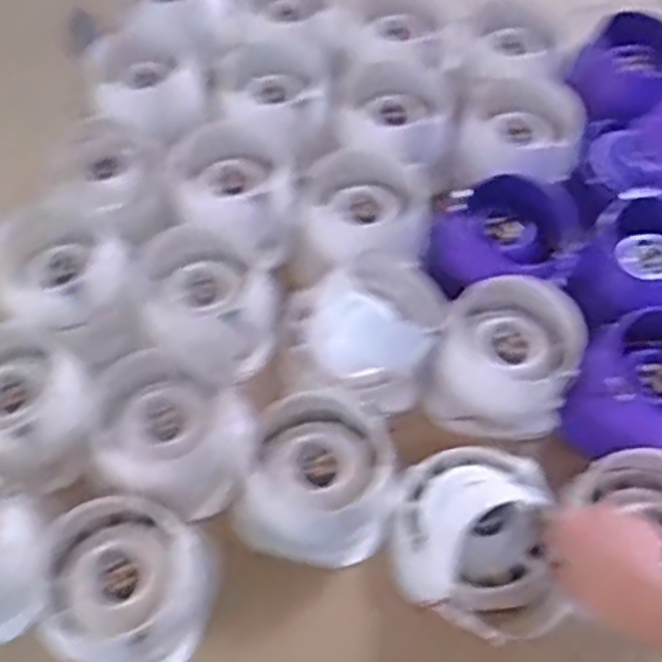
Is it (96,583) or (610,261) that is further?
(610,261)

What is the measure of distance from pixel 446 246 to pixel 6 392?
0.448 meters

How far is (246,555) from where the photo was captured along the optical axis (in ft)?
2.388

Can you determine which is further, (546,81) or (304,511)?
(546,81)

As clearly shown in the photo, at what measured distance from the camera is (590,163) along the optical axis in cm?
91.0

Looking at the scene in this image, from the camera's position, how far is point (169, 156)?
2.850 ft

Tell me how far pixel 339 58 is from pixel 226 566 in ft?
1.957

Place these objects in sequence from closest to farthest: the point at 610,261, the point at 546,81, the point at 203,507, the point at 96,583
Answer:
the point at 96,583
the point at 203,507
the point at 610,261
the point at 546,81

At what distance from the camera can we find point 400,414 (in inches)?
30.97

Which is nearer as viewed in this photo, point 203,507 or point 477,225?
point 203,507

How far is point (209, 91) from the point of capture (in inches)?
38.02

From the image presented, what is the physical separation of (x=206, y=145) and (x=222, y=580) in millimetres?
457

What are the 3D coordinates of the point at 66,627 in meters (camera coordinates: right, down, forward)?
(-0.212, 0.237, 0.631)

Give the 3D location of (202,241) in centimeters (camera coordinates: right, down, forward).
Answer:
(-12.8, -8.8, 80.1)

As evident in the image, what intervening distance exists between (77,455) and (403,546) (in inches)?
12.03

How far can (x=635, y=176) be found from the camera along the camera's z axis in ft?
2.923

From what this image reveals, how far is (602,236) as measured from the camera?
0.802 meters

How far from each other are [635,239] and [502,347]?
0.202m

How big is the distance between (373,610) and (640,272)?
0.428 metres

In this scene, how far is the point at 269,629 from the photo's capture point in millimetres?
750

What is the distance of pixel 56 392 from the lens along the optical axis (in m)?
0.732

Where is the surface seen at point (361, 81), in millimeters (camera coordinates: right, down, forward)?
(35, -293, 960)

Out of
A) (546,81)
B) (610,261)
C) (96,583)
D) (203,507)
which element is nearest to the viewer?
(96,583)
